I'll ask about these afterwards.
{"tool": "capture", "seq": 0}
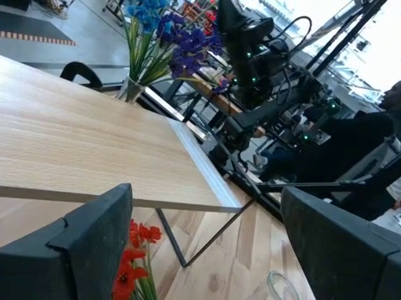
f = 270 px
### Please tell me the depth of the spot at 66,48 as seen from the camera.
2.98 m

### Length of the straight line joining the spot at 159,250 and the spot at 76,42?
3.55 m

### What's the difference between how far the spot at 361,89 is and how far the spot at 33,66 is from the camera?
1.67 m

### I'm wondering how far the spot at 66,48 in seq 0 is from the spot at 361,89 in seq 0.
3.96 m

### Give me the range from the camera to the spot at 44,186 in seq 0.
0.20 m

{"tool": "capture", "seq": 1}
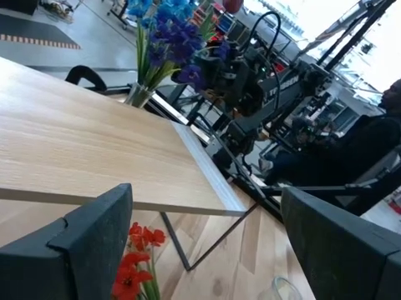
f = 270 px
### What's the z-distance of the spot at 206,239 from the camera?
0.53 m

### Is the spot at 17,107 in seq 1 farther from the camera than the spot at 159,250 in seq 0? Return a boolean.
False

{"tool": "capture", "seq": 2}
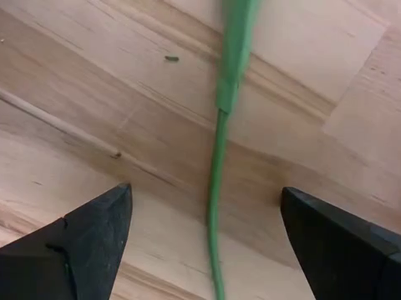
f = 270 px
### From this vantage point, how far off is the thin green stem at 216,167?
0.11 m

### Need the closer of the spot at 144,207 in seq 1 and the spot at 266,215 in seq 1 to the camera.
The spot at 144,207 in seq 1

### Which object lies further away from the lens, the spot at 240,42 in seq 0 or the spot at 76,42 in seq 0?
The spot at 76,42 in seq 0

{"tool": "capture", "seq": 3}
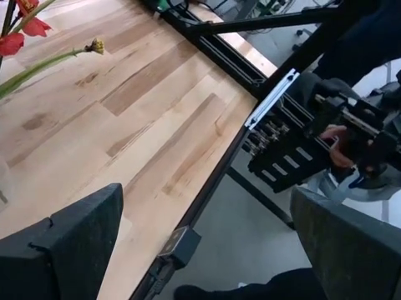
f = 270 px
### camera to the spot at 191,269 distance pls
1.28 m

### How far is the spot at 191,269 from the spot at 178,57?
1.04 m

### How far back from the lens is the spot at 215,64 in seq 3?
0.65 m

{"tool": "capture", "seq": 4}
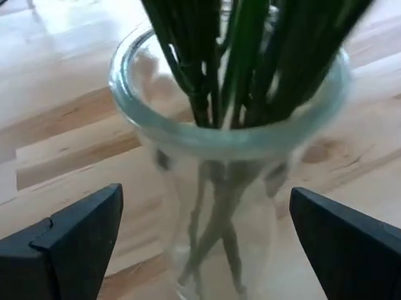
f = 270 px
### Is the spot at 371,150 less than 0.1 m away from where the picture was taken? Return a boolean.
False

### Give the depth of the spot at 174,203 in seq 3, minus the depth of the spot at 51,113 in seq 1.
0.14 m

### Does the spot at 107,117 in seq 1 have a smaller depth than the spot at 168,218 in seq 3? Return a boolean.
True

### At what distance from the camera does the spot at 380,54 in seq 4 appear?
0.28 m

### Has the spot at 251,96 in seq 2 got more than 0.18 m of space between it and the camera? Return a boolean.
False

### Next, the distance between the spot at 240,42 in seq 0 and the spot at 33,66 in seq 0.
2.38 m

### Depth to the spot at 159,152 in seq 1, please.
0.36 m

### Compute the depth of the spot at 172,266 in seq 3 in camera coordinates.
0.33 m

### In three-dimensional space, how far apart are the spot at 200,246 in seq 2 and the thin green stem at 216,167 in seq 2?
0.04 m

